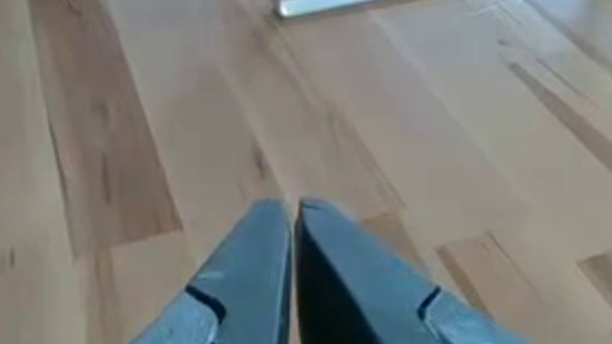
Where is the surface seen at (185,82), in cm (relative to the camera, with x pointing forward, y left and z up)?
(34.4, 6.0, 4.4)

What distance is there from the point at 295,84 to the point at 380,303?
27.8cm

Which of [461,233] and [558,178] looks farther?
[558,178]

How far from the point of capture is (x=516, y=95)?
34.8 centimetres

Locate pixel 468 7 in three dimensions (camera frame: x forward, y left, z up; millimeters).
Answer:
(401, -90, 92)

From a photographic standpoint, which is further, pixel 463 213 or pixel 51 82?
pixel 51 82

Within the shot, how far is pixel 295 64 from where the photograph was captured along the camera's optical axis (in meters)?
0.36

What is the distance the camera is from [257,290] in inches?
2.97

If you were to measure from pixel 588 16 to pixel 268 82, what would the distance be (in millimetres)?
184

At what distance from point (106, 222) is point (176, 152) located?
0.05 m

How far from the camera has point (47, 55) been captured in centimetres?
35.5

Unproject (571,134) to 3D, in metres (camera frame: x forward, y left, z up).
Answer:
(0.330, -0.117, 0.017)

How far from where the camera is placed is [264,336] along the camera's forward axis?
0.07 meters

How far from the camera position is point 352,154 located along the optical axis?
31.5 cm

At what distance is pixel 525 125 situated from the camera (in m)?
0.33

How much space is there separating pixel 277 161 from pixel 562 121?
0.13 meters

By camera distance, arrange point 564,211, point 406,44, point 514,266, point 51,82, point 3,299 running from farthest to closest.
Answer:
1. point 406,44
2. point 51,82
3. point 564,211
4. point 514,266
5. point 3,299

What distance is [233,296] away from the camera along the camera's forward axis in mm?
73

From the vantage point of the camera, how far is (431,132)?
1.071 feet

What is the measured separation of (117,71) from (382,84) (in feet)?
0.43

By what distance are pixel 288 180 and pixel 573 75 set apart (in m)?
0.16

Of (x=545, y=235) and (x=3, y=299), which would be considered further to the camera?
(x=545, y=235)

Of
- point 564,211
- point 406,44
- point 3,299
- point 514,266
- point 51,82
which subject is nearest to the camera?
point 3,299
